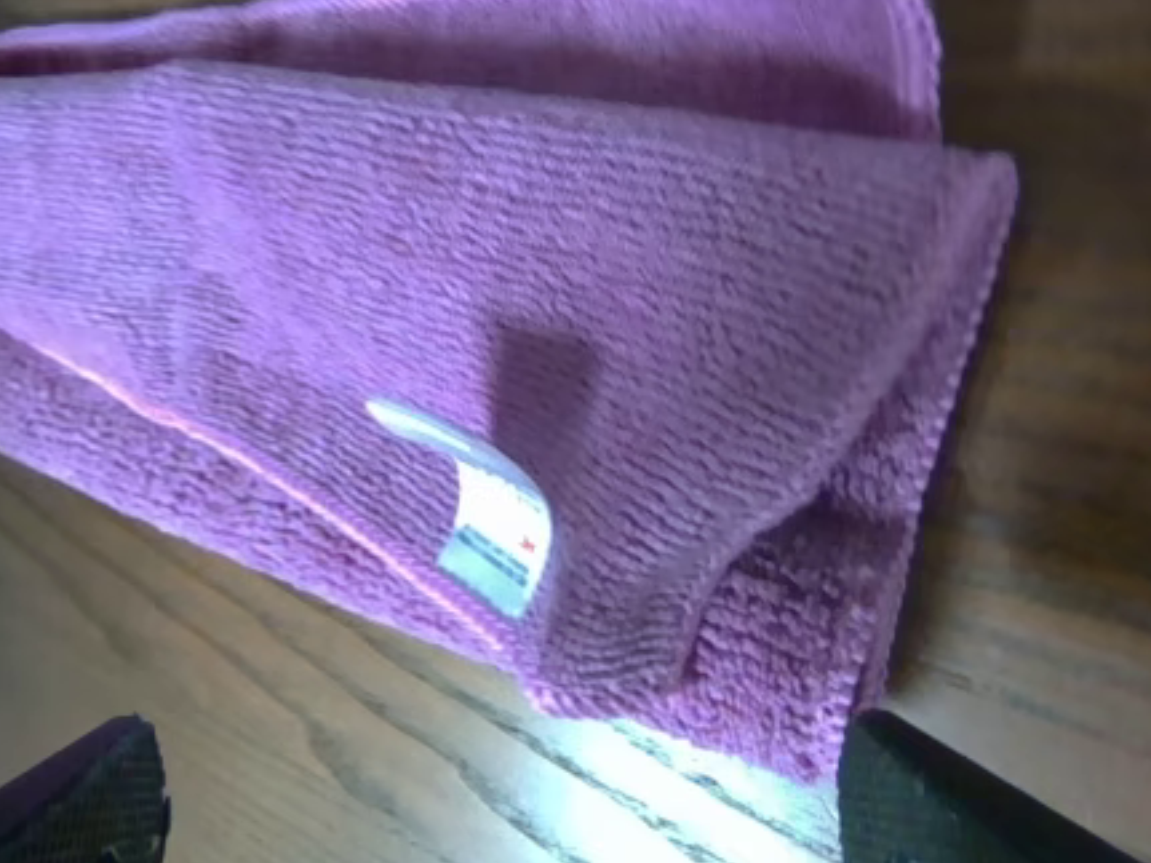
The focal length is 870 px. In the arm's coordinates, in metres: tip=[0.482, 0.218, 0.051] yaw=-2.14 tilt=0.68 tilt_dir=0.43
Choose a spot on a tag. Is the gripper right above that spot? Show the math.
Tag: at (492, 557)
Spot straight below the gripper: (587, 718)
Error right in the image ≈ -0.020 m
Error up in the image ≈ 0.018 m
Image right, in the arm's axes = (cos(yaw), sin(yaw)) = (cos(-2.14), sin(-2.14)) = (-0.539, -0.842)
Image up, in the arm's axes = (-sin(yaw), cos(yaw)) = (0.842, -0.539)
Move = error right · image right + error up · image up = -0.020 · (-0.539, -0.842) + 0.018 · (0.842, -0.539) = (0.026, 0.007) m
New position = tip + move = (0.482, 0.218) + (0.026, 0.007) = (0.508, 0.225) m
Distance to move = √(0.026² + 0.007²) = 0.027 m
Lined up (within 0.02 m)? 0.027 ≥ 0.02, so no
